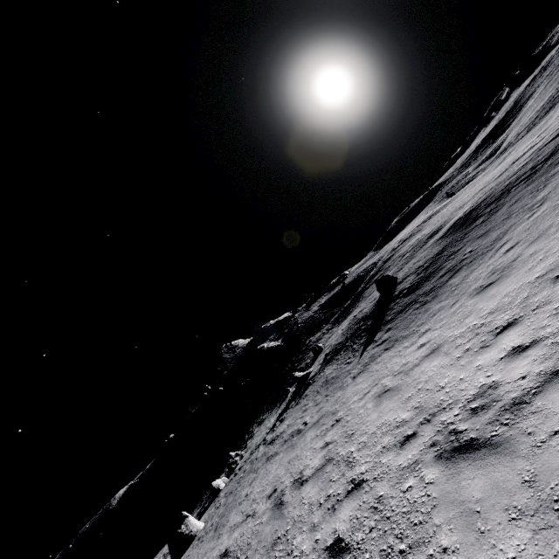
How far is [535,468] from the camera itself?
266 cm

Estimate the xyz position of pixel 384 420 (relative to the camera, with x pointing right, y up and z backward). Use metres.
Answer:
(2.36, -3.17, -6.27)

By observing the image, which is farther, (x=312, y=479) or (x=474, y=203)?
(x=474, y=203)

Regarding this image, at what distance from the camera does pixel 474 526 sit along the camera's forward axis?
107 inches

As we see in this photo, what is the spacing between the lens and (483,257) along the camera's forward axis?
34.1 ft

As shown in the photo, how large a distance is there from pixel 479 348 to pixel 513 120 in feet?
183

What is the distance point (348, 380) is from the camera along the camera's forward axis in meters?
12.2

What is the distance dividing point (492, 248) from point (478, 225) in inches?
175

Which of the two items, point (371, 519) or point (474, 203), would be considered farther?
point (474, 203)

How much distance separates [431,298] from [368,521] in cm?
963

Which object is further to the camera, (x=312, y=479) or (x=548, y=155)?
(x=548, y=155)

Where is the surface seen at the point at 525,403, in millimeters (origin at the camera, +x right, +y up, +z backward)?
(3012, -1525, -3424)

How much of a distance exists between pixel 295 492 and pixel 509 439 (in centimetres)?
585

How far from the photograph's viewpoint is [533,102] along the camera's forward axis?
35.3m

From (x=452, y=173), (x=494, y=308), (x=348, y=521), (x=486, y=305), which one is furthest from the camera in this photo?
(x=452, y=173)

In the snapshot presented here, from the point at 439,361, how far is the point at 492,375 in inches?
81.3

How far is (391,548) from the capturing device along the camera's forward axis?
3.34m

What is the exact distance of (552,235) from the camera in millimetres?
6895

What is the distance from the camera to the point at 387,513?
12.7 feet

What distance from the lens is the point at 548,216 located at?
26.7 feet

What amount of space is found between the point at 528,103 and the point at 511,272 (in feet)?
164

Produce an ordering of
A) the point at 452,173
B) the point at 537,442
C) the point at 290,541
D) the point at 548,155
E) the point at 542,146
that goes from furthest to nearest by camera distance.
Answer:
the point at 452,173
the point at 542,146
the point at 548,155
the point at 290,541
the point at 537,442

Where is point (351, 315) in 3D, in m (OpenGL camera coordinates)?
(6.74, -3.39, -26.12)
